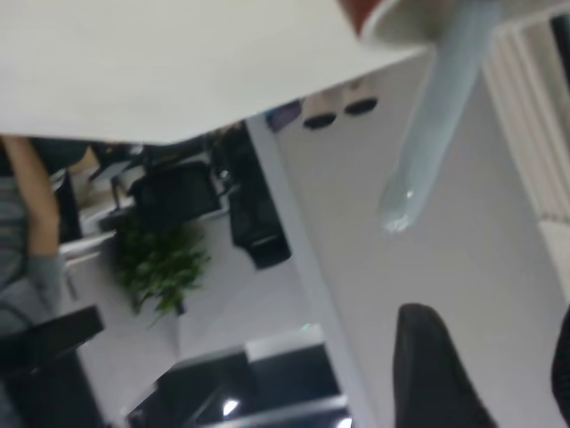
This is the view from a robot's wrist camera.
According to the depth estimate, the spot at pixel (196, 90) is 0.48 meters from the camera.
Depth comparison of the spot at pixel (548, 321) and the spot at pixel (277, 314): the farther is the spot at pixel (277, 314).
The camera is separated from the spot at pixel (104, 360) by 3.87 meters.
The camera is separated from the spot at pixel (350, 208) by 1.73 meters.
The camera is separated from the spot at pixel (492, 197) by 1.59 meters.
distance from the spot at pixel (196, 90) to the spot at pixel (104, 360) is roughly 3.77 meters
